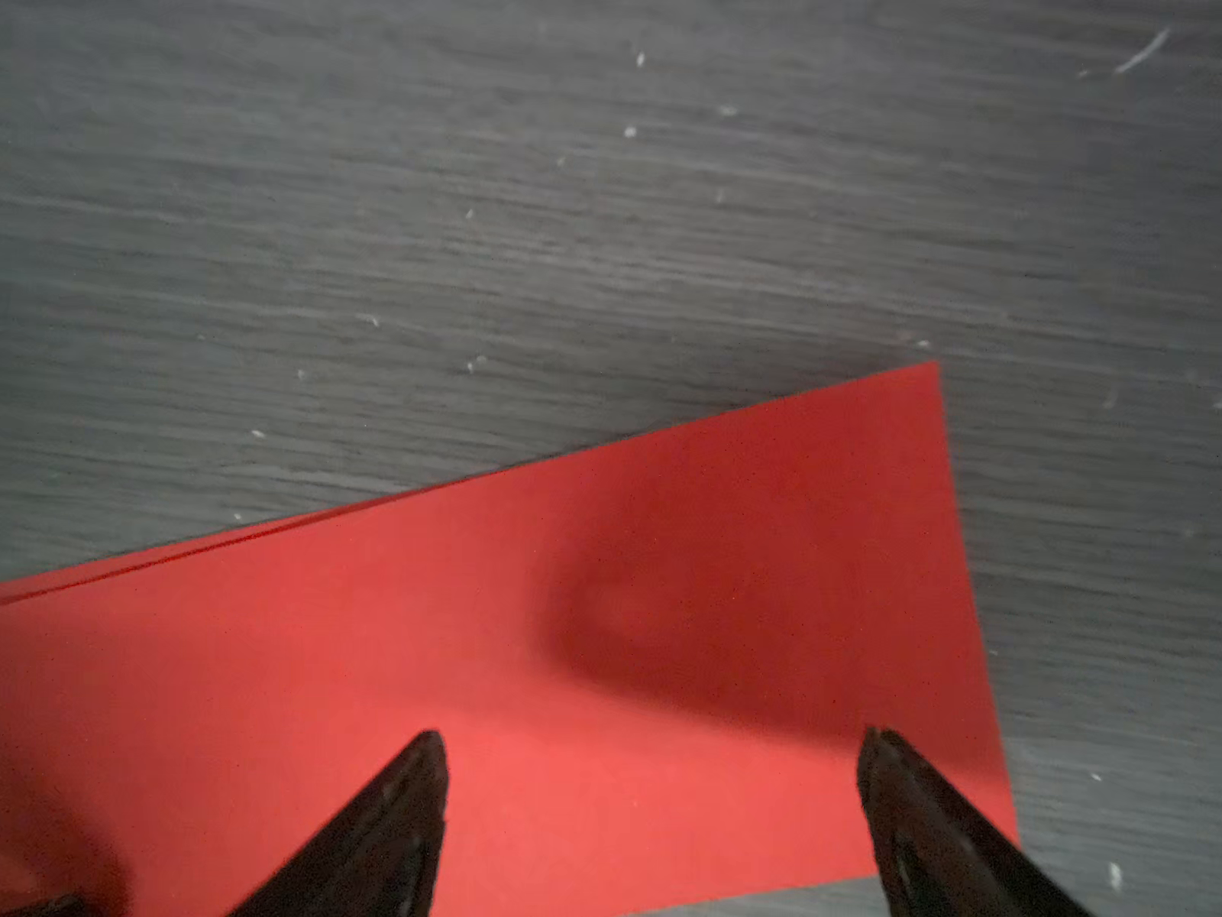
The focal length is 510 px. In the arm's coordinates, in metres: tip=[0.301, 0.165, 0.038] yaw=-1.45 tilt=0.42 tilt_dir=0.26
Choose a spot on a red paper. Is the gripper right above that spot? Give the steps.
Red paper: pixel (652, 616)
Spot straight below the gripper: (680, 685)
Error right in the image ≈ -0.006 m
Error up in the image ≈ 0.016 m
Image right, in the arm's axes = (cos(yaw), sin(yaw)) = (cos(-1.45), sin(-1.45)) = (0.121, -0.993)
Image up, in the arm's axes = (-sin(yaw), cos(yaw)) = (0.993, 0.121)
Move = error right · image right + error up · image up = -0.006 · (0.121, -0.993) + 0.016 · (0.993, 0.121) = (0.015, 0.008) m
New position = tip + move = (0.301, 0.165) + (0.015, 0.008) = (0.316, 0.173) m
Length of the move = √(0.015² + 0.008²) = 0.017 m
Lined up (within 0.02 m)? 0.017 < 0.02, so yes
